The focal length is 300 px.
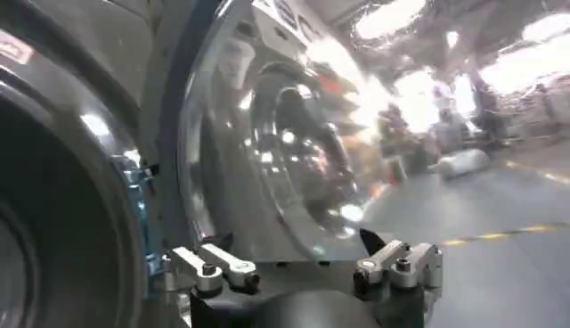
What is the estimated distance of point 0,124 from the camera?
279 millimetres
